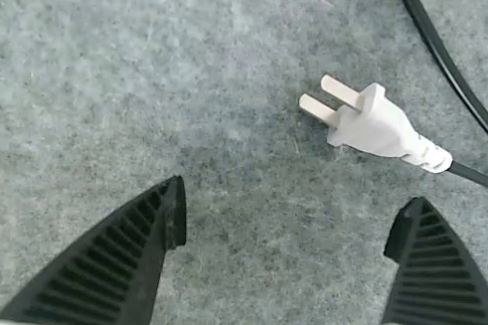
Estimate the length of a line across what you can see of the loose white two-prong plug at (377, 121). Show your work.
True size ~ 2.0 cm
Edges: (369, 152), (385, 94)
Size in pixels = sqrt((385 - 369)**2 + (152 - 94)**2) = 60 px
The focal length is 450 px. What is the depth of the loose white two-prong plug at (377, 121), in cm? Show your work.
Distance = focal length * true size / size in pixels = 450 * 2.0 / 60 = 15.0 cm
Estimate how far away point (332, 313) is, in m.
0.157
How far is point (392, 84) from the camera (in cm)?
16.0
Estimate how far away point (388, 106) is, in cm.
13.8
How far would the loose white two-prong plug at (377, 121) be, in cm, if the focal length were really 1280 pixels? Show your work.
Distance = focal length * true size / size in pixels = 1280 * 2.0 / 60 = 42.7 cm
